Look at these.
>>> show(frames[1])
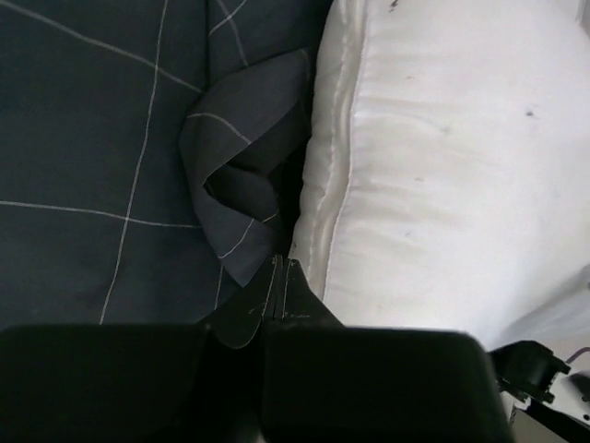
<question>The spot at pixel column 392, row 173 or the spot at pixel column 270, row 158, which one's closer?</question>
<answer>the spot at pixel column 392, row 173</answer>
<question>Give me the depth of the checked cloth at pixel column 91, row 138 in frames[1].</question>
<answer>about 0.212 m</answer>
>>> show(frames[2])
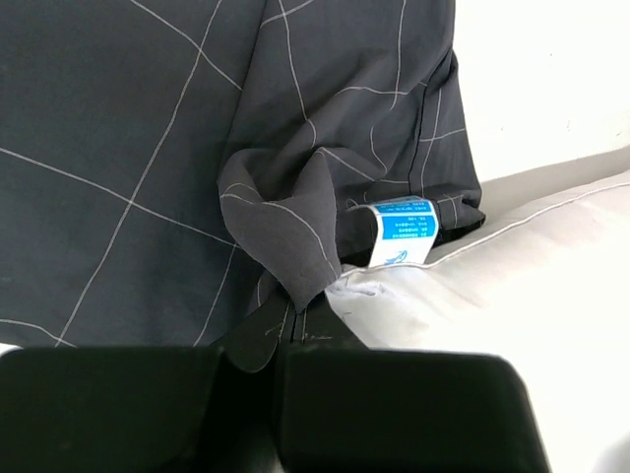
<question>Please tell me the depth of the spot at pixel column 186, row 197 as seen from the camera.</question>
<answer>about 0.243 m</answer>
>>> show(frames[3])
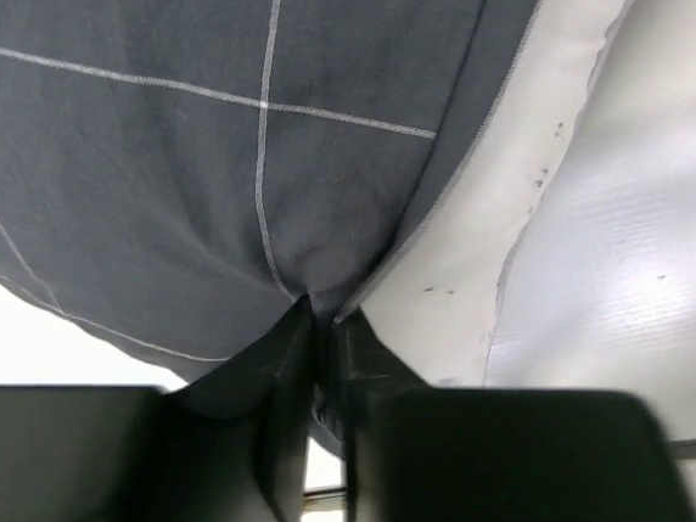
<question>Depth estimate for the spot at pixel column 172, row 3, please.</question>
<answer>about 0.162 m</answer>
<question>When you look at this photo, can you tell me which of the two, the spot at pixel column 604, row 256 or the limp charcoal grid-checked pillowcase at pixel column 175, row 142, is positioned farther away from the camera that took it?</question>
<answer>the spot at pixel column 604, row 256</answer>
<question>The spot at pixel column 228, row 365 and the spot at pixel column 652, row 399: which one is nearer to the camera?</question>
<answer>the spot at pixel column 228, row 365</answer>
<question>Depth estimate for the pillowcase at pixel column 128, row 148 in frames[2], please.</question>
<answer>about 0.225 m</answer>
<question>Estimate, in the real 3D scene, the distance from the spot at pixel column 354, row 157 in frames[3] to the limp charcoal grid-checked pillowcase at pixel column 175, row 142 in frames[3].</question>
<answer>about 0.071 m</answer>
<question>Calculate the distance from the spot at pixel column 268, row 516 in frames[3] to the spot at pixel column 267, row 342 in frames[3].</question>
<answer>about 0.039 m</answer>
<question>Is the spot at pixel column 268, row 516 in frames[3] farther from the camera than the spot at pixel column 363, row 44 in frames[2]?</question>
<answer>nope</answer>
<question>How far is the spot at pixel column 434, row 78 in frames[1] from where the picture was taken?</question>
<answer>about 0.225 m</answer>
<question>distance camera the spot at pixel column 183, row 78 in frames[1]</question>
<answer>about 0.237 m</answer>
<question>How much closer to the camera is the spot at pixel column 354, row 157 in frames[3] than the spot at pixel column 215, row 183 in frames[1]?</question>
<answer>0.110 m</answer>
